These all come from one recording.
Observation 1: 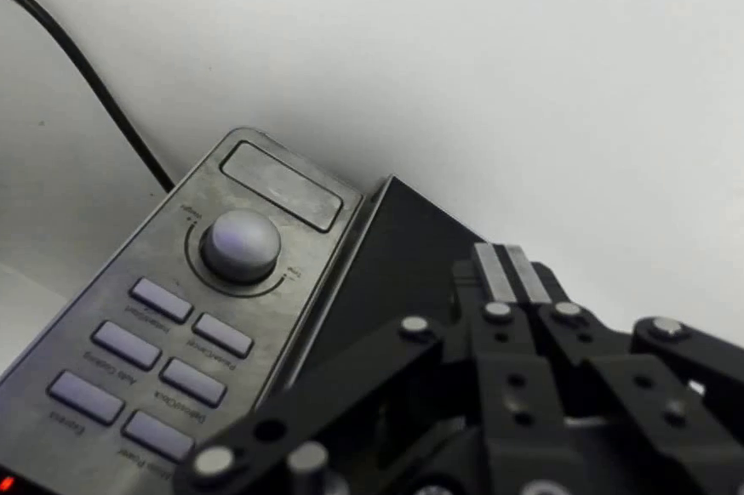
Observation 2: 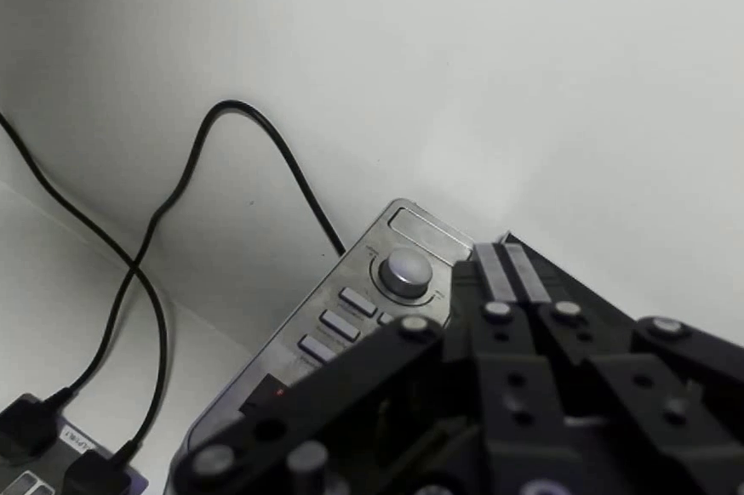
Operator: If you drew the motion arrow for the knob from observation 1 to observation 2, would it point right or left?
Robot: right
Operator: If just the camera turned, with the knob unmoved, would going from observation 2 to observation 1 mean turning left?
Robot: no
